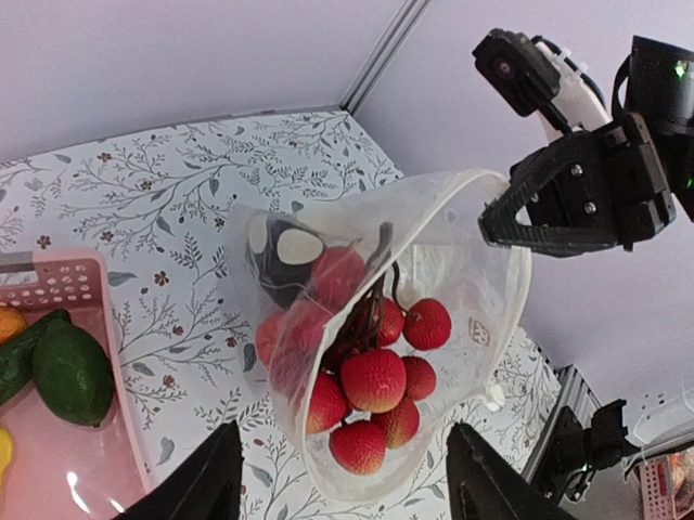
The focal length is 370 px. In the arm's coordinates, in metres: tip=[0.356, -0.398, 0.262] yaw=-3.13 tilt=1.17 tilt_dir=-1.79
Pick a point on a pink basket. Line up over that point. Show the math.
Pink basket: pixel (68, 471)
Going straight down, the gripper lands at: (205, 472)
Gap right in the picture ≈ -0.119 m
Gap up in the picture ≈ -0.029 m
Picture right, in the arm's axes = (cos(yaw), sin(yaw)) = (cos(-3.13), sin(-3.13)) = (-1.000, -0.012)
Picture up, in the arm's axes = (-sin(yaw), cos(yaw)) = (0.012, -1.000)
Move = gap right * picture right + gap up * picture up = -0.119 * (-1.000, -0.012) + (-0.029) * (0.012, -1.000) = (0.119, 0.030) m
New position = tip + move = (0.356, -0.398) + (0.119, 0.030) = (0.475, -0.368) m
Distance to move = sqrt(0.119^2 + 0.030^2) = 0.123 m
Already lined up (within 0.02 m)? 0.123 >= 0.02, so no
